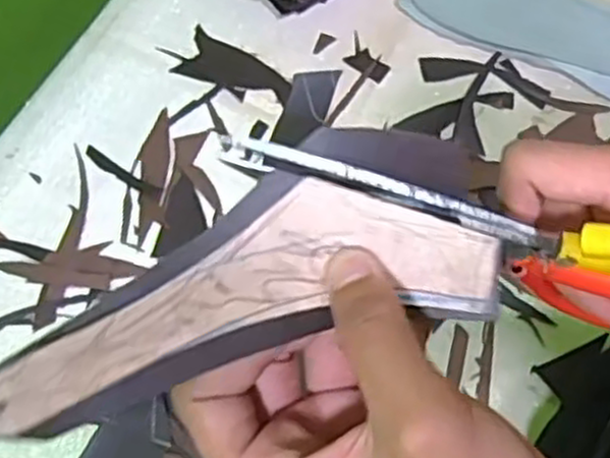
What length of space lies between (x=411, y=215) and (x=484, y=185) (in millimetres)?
443

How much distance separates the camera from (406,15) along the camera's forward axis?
73.3cm

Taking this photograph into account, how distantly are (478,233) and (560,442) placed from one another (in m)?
0.293

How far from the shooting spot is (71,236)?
700 millimetres

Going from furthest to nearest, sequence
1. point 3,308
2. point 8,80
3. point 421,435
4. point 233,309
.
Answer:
point 8,80 > point 3,308 > point 233,309 > point 421,435

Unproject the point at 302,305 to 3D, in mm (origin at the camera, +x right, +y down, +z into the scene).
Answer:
(0, 24, 247)

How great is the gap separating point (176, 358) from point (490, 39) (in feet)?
1.871

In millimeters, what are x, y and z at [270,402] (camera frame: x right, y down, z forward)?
(-11, 56, 264)

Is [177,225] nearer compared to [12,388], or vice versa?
[12,388]

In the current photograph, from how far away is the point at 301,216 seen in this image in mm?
248

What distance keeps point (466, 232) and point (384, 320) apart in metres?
0.041

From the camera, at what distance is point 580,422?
0.450m

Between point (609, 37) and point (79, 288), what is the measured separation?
52.8cm

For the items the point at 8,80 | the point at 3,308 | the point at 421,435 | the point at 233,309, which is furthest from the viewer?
the point at 8,80

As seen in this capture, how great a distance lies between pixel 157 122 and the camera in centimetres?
73.2

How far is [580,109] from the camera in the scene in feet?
2.280

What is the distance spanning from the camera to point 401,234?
24.8 cm

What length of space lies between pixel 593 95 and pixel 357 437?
0.558 m

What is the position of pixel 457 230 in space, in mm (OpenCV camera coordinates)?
(48, 1, 244)

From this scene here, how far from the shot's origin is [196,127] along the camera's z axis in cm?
72.3

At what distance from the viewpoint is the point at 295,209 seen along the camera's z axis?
0.811 ft
